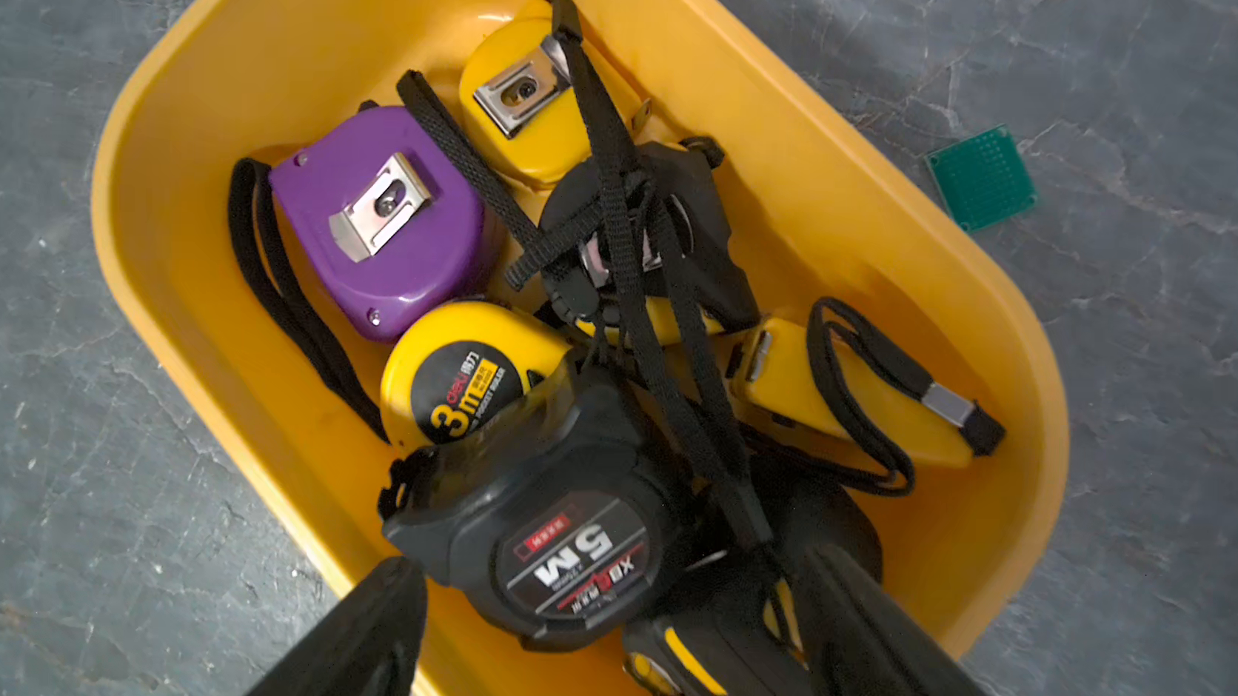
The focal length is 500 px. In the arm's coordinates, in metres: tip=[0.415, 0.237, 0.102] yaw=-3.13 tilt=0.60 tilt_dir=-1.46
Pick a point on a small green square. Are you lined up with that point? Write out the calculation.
Small green square: pixel (978, 168)
Spot straight below the gripper: (621, 538)
Gap right in the picture ≈ 0.126 m
Gap up in the picture ≈ 0.111 m
Picture right, in the arm's axes = (cos(yaw), sin(yaw)) = (cos(-3.13), sin(-3.13)) = (-1.000, -0.012)
Picture up, in the arm's axes = (-sin(yaw), cos(yaw)) = (0.012, -1.000)
Move = gap right × picture right + gap up × picture up = 0.126 × (-1.000, -0.012) + 0.111 × (0.012, -1.000) = (-0.125, -0.113) m
Goal = tip + move = (0.415, 0.237) + (-0.125, -0.113) = (0.290, 0.124) m
Distance to move = √((-0.125)² + (-0.113)²) = 0.169 m
Lined up (within 0.02 m)? 0.169 ≥ 0.02, so no
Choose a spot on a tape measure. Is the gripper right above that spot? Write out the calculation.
Tape measure: pixel (469, 359)
Spot straight below the gripper: (621, 538)
Gap right in the picture ≈ -0.049 m
Gap up in the picture ≈ 0.045 m
Picture right, in the arm's axes = (cos(yaw), sin(yaw)) = (cos(-3.13), sin(-3.13)) = (-1.000, -0.012)
Picture up, in the arm's axes = (-sin(yaw), cos(yaw)) = (0.012, -1.000)
Move = gap right × picture right + gap up × picture up = -0.049 × (-1.000, -0.012) + 0.045 × (0.012, -1.000) = (0.050, -0.044) m
Goal = tip + move = (0.415, 0.237) + (0.050, -0.044) = (0.465, 0.193) m
Distance to move = √(0.050² + (-0.044)²) = 0.067 m
Lined up (within 0.02 m)? 0.067 ≥ 0.02, so no
